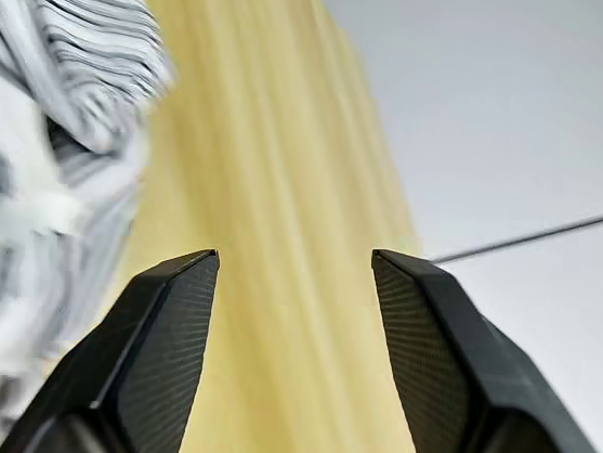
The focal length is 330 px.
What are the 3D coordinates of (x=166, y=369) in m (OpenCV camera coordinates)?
(-0.027, 0.028, 0.065)

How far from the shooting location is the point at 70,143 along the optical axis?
159 mm

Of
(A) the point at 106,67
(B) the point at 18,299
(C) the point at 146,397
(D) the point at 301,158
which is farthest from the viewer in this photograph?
(D) the point at 301,158

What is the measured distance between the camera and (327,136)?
464 millimetres

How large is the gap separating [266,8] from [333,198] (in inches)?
10.49

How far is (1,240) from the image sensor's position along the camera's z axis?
0.410 feet

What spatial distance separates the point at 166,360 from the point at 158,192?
15.7cm

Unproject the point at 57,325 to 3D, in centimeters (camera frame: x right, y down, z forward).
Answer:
(-9.9, 4.0, 13.2)

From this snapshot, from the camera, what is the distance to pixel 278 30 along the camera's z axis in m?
0.45

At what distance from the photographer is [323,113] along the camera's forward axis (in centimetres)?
47.7

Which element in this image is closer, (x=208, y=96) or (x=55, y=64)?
(x=55, y=64)

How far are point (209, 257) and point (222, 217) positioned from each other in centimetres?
15.8

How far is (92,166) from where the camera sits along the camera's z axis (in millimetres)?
165

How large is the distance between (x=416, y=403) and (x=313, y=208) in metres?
0.30

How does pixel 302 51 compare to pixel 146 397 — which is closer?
pixel 146 397

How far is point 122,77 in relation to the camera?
173 mm

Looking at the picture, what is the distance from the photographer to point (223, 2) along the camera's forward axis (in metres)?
0.35

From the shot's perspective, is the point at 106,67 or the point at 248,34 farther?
the point at 248,34

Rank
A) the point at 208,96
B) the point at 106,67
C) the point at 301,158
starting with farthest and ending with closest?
the point at 301,158, the point at 208,96, the point at 106,67

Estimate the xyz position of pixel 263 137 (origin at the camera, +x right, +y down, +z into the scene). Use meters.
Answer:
(-0.038, -0.089, 0.332)

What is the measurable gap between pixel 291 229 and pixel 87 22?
20.9 cm

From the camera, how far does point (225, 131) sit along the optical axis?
0.29 metres

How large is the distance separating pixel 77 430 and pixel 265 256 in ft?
0.73
